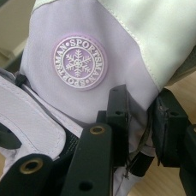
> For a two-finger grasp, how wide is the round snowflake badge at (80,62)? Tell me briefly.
Maybe 1.0 in.
